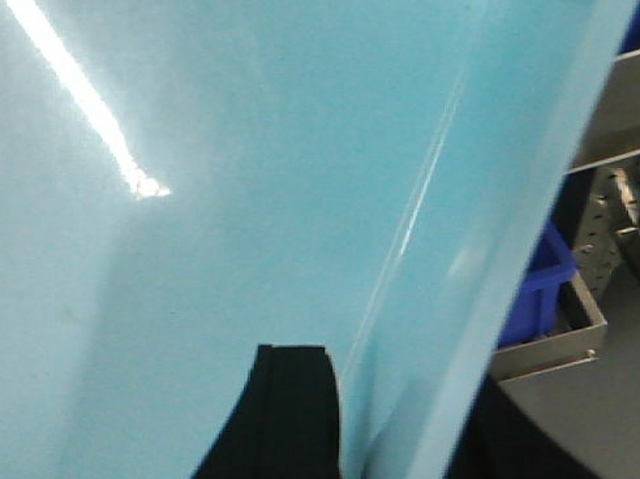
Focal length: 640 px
Of the spot at (404, 440) and the spot at (241, 257), the more distant from the viewpoint is the spot at (241, 257).
distance from the spot at (437, 208) to the spot at (625, 448) is roughly 1.104 m
The distance between the lens and the spot at (437, 208) is 0.145 m.
